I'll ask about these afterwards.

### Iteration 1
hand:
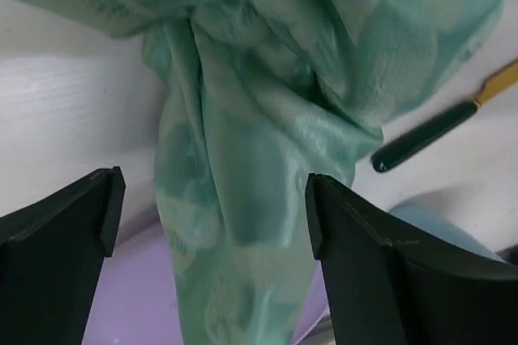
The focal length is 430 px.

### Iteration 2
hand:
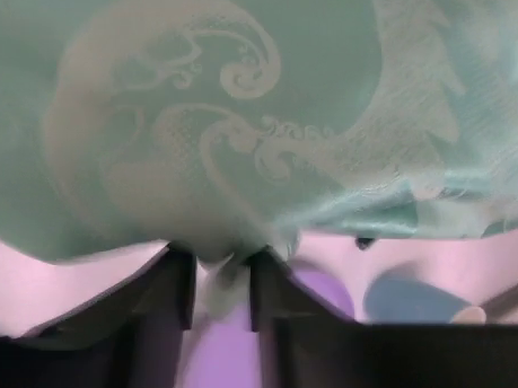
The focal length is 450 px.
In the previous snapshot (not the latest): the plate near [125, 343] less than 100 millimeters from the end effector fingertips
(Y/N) N.

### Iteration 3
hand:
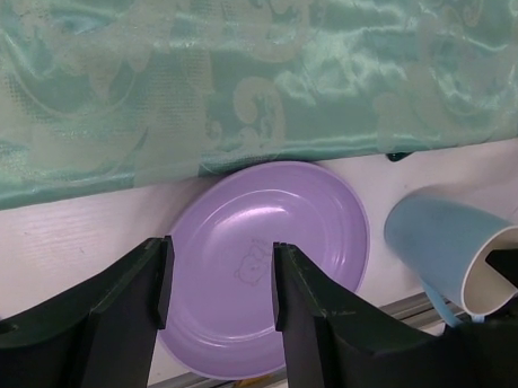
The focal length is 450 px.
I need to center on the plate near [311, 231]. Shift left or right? Right.
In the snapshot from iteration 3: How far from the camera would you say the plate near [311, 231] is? Approx. 387 millimeters.
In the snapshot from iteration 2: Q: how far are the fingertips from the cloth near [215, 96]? Approx. 52 millimeters.
